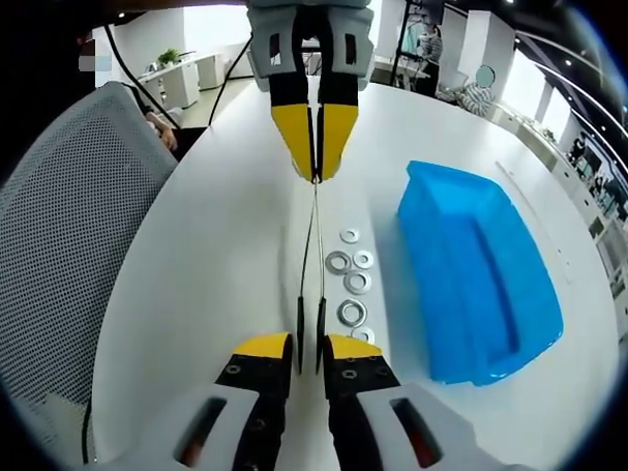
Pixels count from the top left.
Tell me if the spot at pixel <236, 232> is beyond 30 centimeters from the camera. No
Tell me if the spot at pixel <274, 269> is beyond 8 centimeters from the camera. Yes
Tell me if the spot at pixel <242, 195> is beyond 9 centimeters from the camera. Yes
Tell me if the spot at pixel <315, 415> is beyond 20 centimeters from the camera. No
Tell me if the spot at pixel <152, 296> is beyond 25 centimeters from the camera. No
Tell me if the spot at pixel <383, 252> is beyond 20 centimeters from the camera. No
